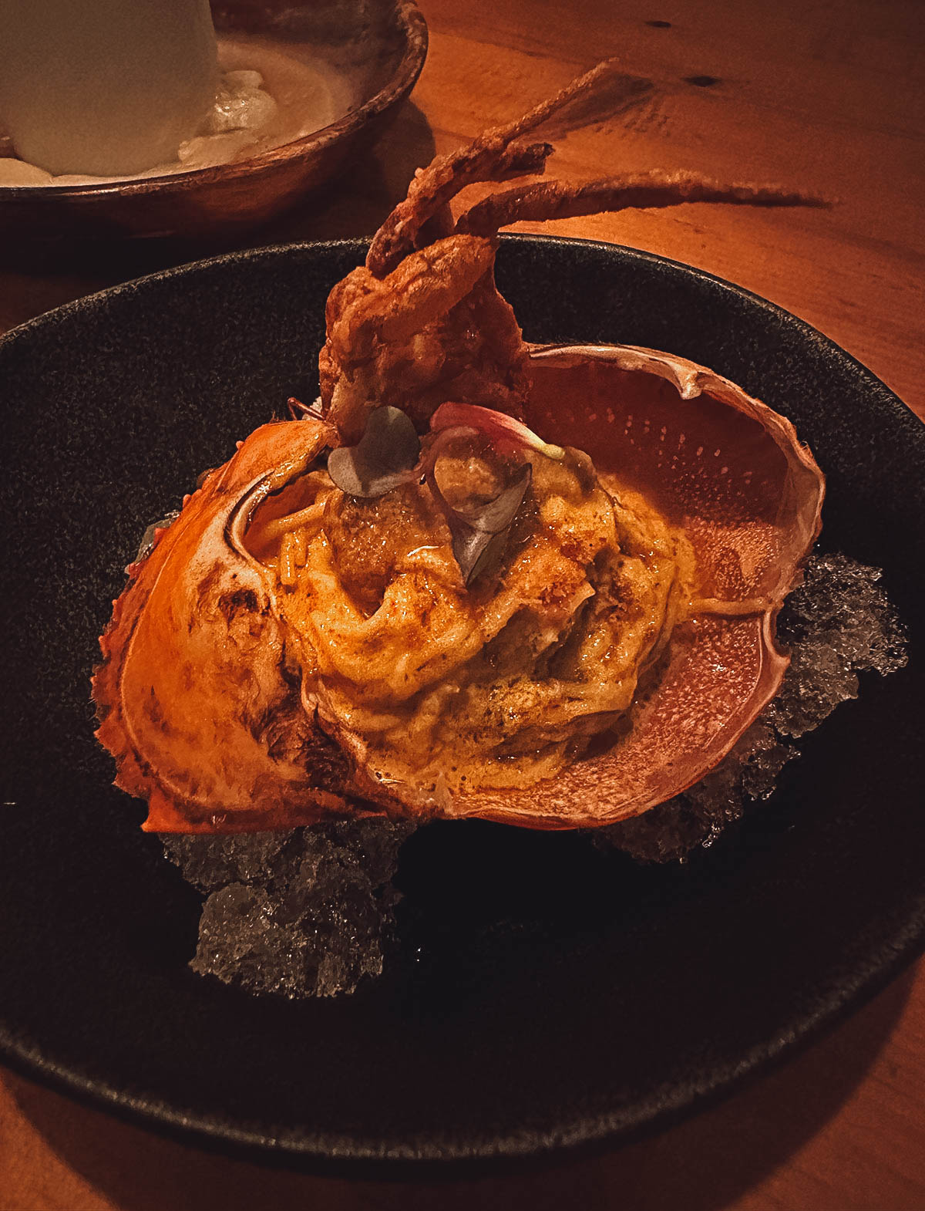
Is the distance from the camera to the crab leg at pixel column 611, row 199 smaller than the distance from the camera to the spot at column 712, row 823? yes
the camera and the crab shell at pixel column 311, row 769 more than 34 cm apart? no
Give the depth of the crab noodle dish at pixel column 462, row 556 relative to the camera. ~21.7 cm
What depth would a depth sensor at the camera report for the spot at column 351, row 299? ~19.8 cm
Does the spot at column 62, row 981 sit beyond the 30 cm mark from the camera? no
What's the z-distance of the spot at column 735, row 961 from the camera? ~21.1 cm
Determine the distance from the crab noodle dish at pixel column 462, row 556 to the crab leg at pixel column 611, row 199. ~7.1 cm
